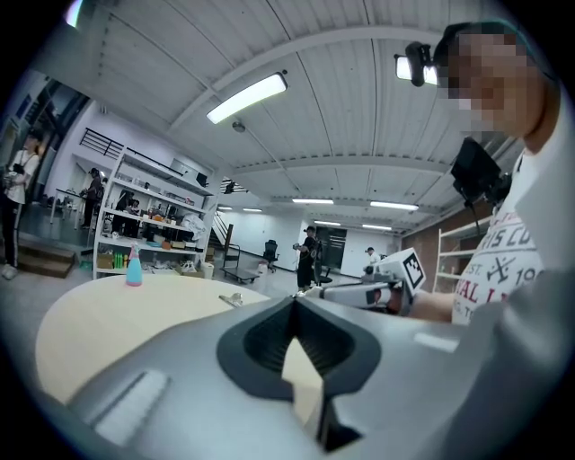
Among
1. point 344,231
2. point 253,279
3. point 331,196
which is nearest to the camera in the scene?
point 253,279

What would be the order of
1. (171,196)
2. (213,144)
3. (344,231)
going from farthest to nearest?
(344,231)
(213,144)
(171,196)

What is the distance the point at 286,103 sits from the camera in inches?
51.44

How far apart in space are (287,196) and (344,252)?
2.776 meters

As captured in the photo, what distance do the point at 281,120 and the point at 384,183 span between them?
2365mm

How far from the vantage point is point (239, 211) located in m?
5.384

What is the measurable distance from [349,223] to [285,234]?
7.525 ft

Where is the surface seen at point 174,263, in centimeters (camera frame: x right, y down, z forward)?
(-212.8, 63.1, 205.0)

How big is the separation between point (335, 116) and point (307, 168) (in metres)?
1.058

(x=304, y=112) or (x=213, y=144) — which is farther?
(x=213, y=144)

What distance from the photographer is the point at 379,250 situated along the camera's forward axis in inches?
167.29

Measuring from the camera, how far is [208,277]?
2.120 metres

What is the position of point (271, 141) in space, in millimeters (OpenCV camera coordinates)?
(-292, -1501, 2050)

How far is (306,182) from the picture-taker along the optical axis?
10.686 ft

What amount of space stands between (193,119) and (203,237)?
2086 mm

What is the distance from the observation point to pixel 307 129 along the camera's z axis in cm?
168.3

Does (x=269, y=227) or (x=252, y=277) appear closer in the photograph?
(x=252, y=277)

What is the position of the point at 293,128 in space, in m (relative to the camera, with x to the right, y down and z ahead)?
(0.063, -1.481, 1.695)

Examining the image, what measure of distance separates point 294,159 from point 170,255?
9.780ft

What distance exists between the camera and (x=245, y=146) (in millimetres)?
2271

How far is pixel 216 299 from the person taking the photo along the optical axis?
0.587 m

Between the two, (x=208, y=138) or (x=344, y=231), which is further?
(x=344, y=231)

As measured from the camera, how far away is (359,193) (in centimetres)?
316.3
